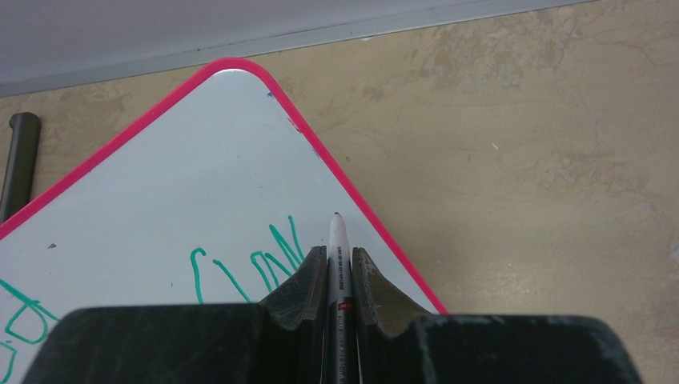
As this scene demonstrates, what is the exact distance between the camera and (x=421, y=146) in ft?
1.121

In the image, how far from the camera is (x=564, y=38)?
0.331 m

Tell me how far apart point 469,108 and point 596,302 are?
20.1cm

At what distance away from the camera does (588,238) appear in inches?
11.57

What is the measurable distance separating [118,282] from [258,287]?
0.083 m

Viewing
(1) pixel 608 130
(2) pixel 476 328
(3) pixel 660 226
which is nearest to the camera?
(2) pixel 476 328

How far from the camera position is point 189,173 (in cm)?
19.5

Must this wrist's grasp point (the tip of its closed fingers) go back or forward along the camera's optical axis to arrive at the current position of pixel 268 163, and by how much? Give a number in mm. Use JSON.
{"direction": "forward", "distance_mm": 51}

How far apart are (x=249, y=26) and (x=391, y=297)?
16.41 inches

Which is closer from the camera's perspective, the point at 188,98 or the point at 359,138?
the point at 188,98

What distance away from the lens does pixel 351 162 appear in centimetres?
35.4

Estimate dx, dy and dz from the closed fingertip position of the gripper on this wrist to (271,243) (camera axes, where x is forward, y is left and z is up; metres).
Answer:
(0.068, 0.044, -0.003)

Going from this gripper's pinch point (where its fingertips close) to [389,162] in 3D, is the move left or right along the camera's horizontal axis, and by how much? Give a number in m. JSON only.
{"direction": "right", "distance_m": 0.045}

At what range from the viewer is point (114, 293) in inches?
8.33

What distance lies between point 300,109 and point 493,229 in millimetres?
231

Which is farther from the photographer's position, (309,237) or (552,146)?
(552,146)

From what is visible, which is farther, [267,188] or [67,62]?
[67,62]

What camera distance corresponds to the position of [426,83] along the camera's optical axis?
35.3cm

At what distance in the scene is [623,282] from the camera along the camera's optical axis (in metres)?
0.283

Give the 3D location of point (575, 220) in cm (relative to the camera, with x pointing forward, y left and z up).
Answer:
(29.9, -19.9, -2.0)

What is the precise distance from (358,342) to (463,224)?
0.250 meters

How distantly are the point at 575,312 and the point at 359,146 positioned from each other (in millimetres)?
240

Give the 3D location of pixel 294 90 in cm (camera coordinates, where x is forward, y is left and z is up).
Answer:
(38.6, 5.7, 11.8)

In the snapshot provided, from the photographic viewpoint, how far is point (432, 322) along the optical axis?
0.113 ft

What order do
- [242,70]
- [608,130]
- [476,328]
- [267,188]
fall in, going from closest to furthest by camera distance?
1. [476,328]
2. [242,70]
3. [267,188]
4. [608,130]

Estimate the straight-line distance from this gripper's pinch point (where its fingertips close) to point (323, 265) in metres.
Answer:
0.031

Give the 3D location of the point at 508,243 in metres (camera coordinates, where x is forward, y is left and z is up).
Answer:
(0.307, -0.144, -0.042)
